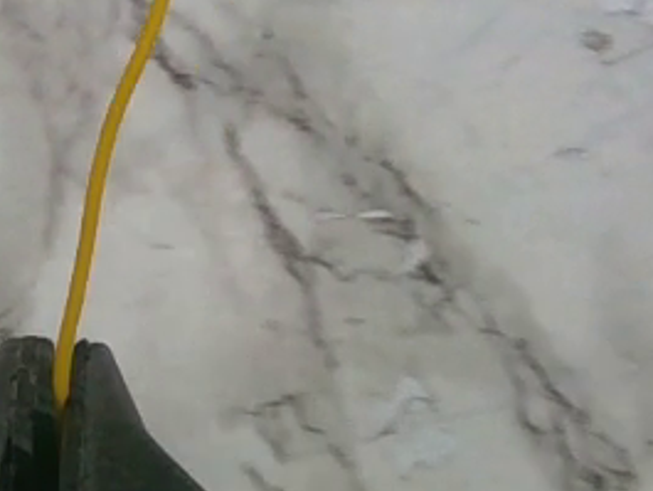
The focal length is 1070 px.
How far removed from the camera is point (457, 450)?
0.170 m

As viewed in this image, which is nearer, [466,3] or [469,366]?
[469,366]

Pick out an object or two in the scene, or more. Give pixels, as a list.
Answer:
- yellow cable (146, 50)

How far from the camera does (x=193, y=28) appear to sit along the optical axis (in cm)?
19.9

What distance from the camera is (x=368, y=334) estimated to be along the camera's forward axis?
0.176 m

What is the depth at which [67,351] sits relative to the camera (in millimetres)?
136

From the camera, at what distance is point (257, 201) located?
18.5cm

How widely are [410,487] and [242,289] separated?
40 millimetres

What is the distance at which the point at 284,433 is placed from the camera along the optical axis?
16.7 centimetres

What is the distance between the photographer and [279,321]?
17.5 cm

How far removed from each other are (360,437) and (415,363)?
15 millimetres

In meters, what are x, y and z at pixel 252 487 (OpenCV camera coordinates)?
(-0.011, 0.036, 0.162)

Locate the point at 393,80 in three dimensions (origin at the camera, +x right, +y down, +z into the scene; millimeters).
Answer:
(11, -30, 200)

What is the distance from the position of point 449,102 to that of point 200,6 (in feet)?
0.162

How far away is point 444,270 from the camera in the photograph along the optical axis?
0.603 feet

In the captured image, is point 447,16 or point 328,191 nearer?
point 328,191

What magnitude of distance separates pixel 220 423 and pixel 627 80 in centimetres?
9.9

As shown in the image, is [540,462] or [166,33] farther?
[166,33]
